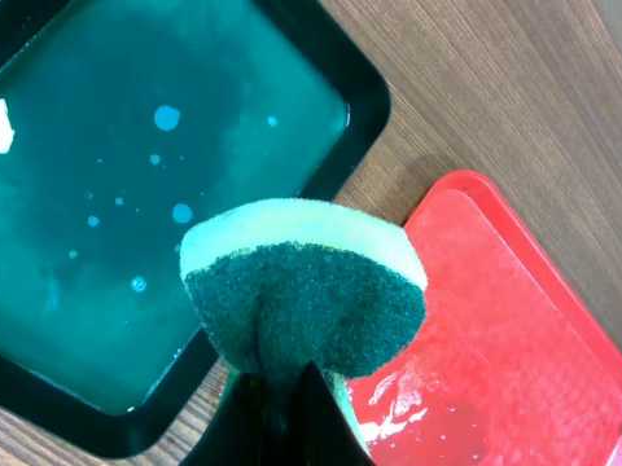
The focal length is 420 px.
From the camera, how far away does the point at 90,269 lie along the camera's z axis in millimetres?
228

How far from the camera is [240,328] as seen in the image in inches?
3.10

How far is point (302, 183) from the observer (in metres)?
0.285

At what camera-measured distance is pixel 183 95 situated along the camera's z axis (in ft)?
0.811

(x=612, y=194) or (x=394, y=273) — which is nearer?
(x=394, y=273)

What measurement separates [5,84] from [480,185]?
12.89 inches

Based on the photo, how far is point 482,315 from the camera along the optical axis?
1.221 ft

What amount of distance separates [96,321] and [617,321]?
0.514m

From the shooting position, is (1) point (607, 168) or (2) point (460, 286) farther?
(1) point (607, 168)

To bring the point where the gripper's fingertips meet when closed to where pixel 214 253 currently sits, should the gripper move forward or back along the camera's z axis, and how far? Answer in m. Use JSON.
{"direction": "back", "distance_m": 0.022}

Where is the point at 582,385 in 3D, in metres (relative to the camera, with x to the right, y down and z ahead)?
(0.275, 0.155, 0.443)

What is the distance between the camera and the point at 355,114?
292 mm

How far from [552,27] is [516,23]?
0.160 feet

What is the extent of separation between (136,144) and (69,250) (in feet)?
0.231

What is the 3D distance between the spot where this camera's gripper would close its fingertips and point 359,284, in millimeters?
33

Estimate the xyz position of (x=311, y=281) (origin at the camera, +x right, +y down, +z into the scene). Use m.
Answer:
(0.000, 0.009, 0.077)

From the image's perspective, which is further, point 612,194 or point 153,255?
point 612,194

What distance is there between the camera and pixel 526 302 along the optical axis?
39.7 centimetres

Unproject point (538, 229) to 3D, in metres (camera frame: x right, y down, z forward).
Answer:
(0.211, -0.003, 0.406)

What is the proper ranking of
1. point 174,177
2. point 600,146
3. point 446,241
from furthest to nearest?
1. point 600,146
2. point 446,241
3. point 174,177

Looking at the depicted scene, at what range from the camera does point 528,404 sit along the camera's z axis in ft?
1.333

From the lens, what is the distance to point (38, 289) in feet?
0.710

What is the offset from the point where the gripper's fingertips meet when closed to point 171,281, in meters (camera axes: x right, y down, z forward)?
(-0.076, -0.005, 0.154)

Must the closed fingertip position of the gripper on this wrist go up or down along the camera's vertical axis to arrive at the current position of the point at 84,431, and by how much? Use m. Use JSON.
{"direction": "down", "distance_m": 0.069}

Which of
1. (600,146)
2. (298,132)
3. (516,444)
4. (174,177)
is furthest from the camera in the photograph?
(600,146)

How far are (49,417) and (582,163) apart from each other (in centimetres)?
48.7

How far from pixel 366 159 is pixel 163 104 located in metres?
0.147
